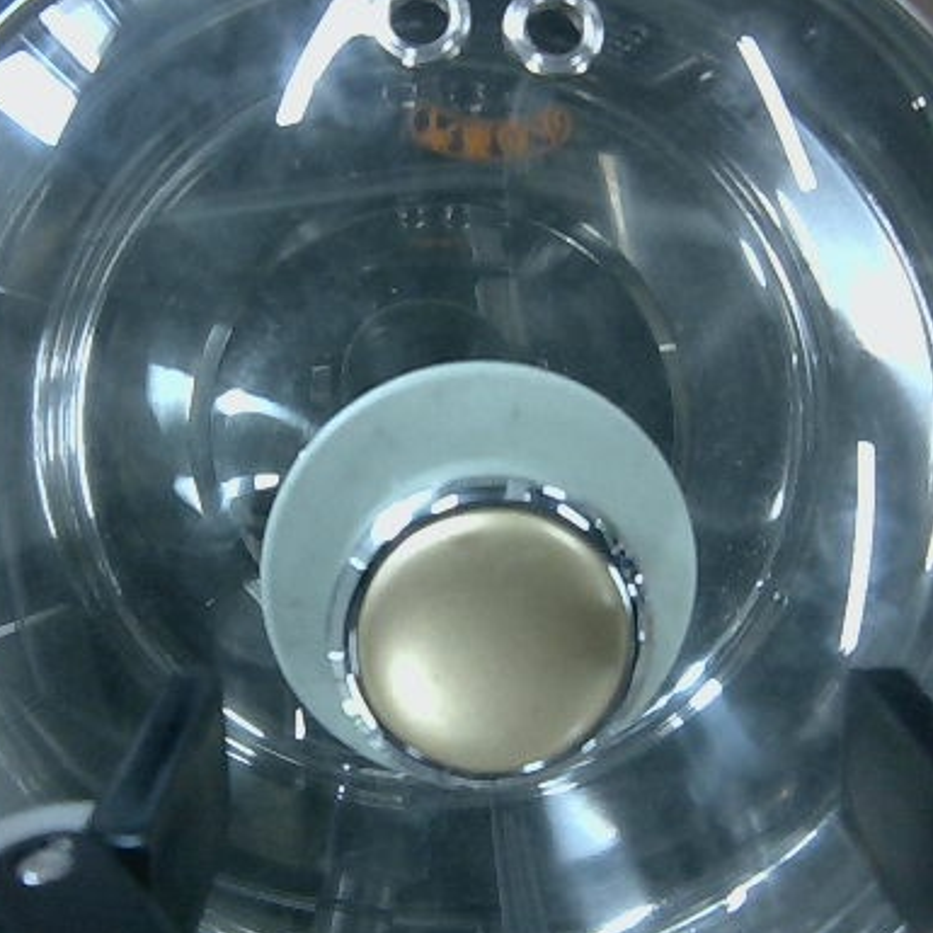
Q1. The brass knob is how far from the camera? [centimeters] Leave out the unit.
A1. 15.4

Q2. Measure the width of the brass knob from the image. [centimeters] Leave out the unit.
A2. 3.9

